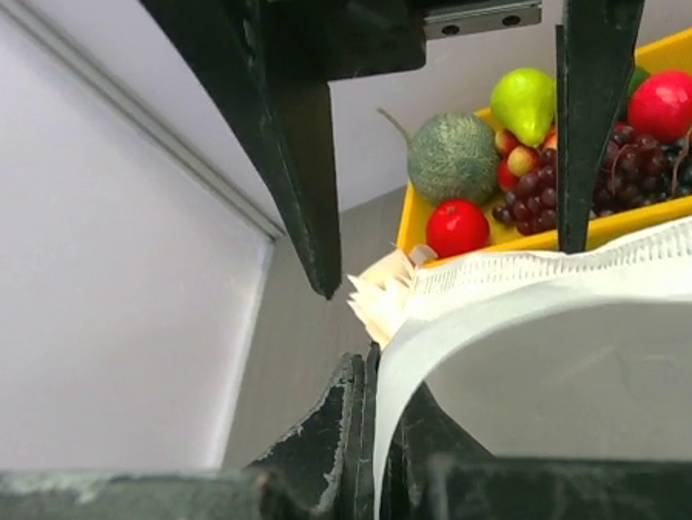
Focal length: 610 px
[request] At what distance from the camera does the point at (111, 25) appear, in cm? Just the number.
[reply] 82
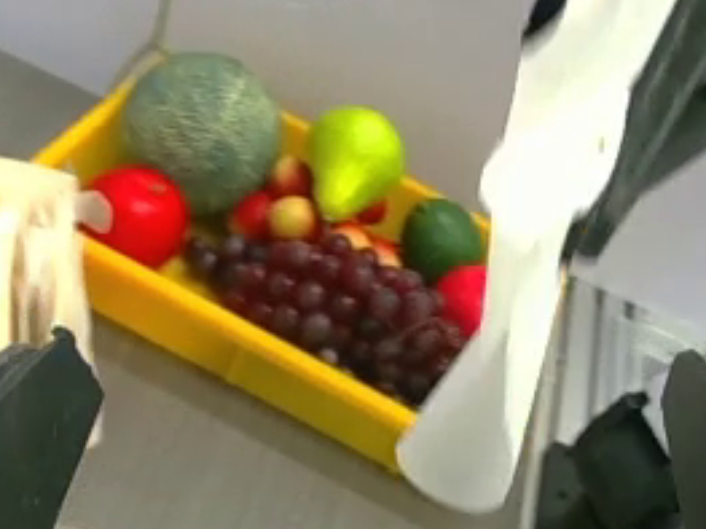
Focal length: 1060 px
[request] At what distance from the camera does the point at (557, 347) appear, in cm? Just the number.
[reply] 87
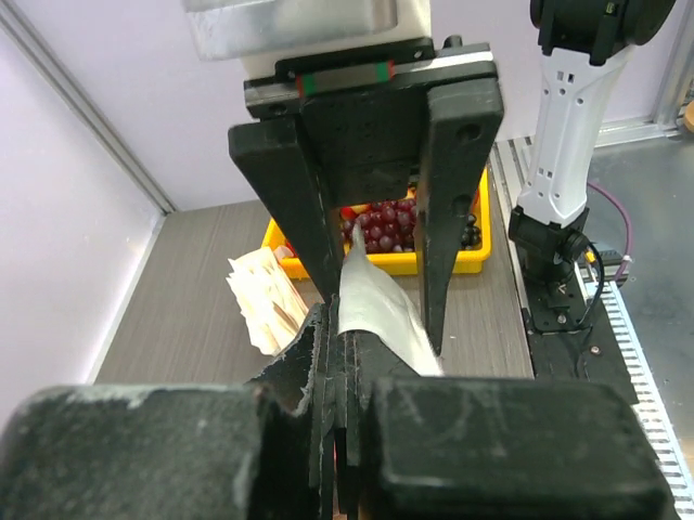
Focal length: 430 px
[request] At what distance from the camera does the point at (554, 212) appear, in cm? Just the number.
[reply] 48
